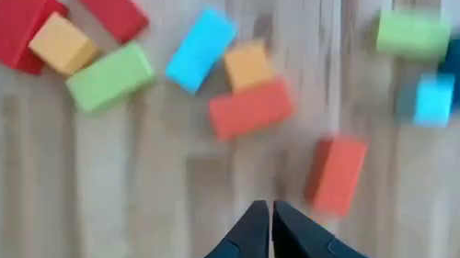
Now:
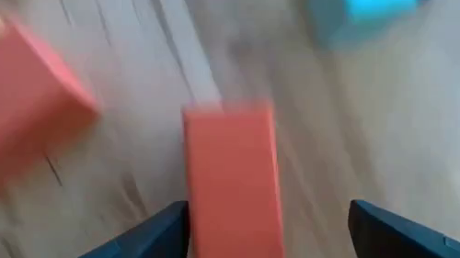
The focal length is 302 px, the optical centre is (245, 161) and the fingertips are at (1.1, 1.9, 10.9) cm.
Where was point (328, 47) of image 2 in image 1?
[399, 122]
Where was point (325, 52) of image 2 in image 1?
[396, 124]
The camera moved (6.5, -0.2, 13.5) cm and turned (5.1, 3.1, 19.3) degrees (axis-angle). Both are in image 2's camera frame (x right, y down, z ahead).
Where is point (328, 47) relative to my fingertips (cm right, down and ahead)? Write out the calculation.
Match in image 1: (399, 122)
Lens distortion: small
With the camera's turn undone = (399, 122) rotated by (-5.1, -3.1, -19.3) degrees = (361, 105)
Shift in y = 105 − 47 = 58 px
Pixels from centre = 105 − 161 = -56 px
Depth = (focal length × move down − pixels from centre × move ahead) / shift = (302 × (-0.2) − (-56) × 13.5) / 58 = (-60.4 − (-756)) / 58 = 695.6 / 58 = 12.0 cm
Right of the camera = (x − centre x) × depth / focal length = (328 − 245) × 12.0 / 302 = 3.3 cm
Down from the camera = (y − centre y) × depth / focal length = (47 − 161) × 12.0 / 302 = -4.5 cm
From the fingertips = (right, down, depth) − fingertips = (3.3, -4.5, 12.0) − (1.1, 1.9, 10.9) = (2.2, -6.4, 1.1) cm
Would closing now pinch that exact spot? no
